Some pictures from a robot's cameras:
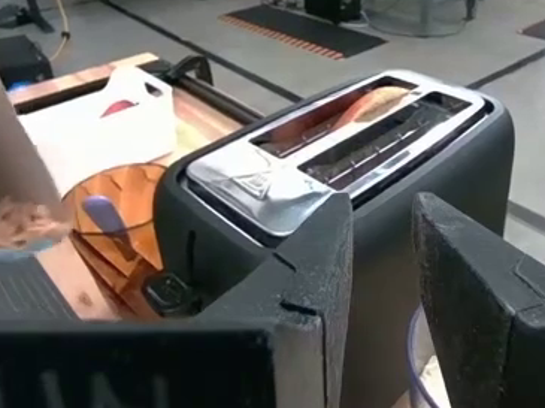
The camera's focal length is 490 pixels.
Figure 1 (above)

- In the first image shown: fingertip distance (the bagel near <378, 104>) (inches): 9.6
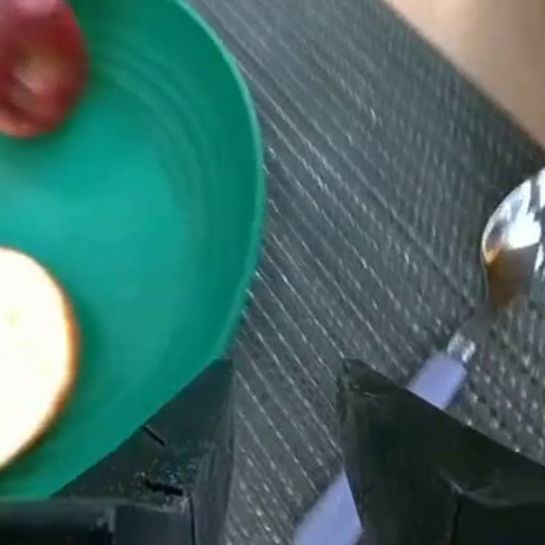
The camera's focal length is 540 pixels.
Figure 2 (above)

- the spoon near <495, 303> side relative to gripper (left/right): right
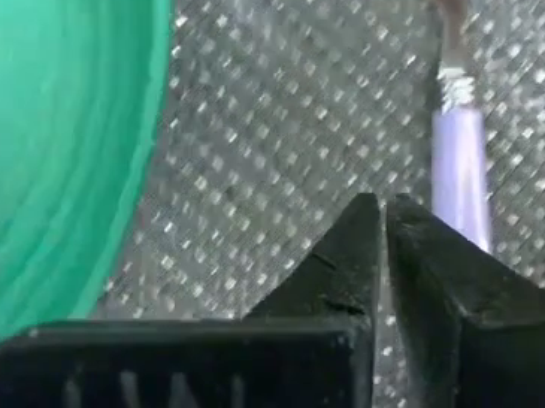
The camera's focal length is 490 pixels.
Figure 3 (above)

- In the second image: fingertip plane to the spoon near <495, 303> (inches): 3.6
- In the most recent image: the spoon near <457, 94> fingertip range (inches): 1.8
